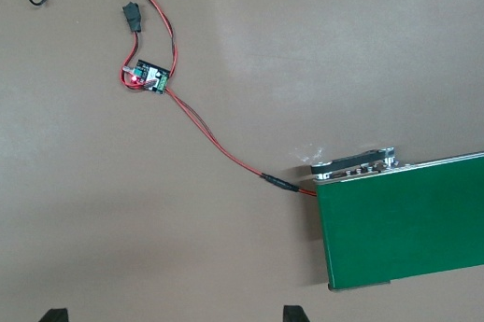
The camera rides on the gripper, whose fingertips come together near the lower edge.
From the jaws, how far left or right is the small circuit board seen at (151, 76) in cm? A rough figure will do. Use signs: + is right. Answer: -6
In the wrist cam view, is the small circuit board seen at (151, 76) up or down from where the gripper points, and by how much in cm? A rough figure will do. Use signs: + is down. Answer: -18
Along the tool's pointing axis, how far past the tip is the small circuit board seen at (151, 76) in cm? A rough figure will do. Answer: 37
